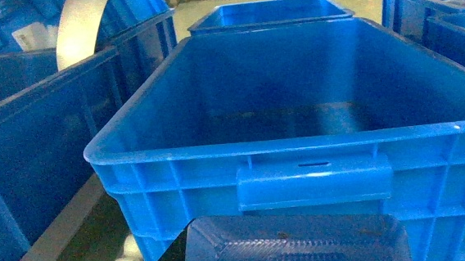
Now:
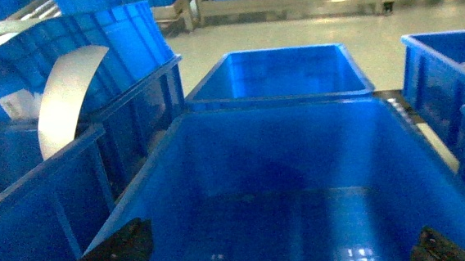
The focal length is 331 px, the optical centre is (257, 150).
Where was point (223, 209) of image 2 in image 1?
[226, 123]
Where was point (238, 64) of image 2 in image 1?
[229, 16]
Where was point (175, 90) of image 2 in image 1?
[170, 41]
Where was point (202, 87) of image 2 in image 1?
[201, 23]
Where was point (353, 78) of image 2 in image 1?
[336, 13]
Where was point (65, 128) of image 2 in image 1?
[84, 46]
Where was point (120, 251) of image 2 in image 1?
on the gripper
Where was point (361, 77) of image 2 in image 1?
[342, 8]
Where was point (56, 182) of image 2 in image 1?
[83, 86]
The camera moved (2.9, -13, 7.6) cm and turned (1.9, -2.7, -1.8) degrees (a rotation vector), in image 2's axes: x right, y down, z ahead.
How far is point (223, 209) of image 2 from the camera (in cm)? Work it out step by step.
In image 1: (226, 123)
Lens distortion: small
Without the rotation = (226, 123) rotated by (-1.9, 2.7, 1.8) degrees = (242, 133)
Disparity in y = 133 - 209 = -76 px
Pixels from centre = 133 - 150 = -17 px
Depth = (focal length · move down - pixels from centre · move ahead) / disparity = (331 · (-13) - (-17) · 7.6) / (-76) = (-4303 - (-129.2)) / (-76) = -4173.8 / (-76) = 54.9 cm
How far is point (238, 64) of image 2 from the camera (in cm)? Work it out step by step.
In image 1: (229, 16)
Lens distortion: small
Without the rotation = (229, 16) rotated by (-1.9, 2.7, 1.8) degrees = (249, 28)
Disparity in y = 28 - 64 = -36 px
Pixels from centre = 28 - 150 = -122 px
Depth = (focal length · move down - pixels from centre · move ahead) / disparity = (331 · (-13) - (-122) · 7.6) / (-36) = (-4303 - (-927.2)) / (-36) = -3375.8 / (-36) = 93.8 cm
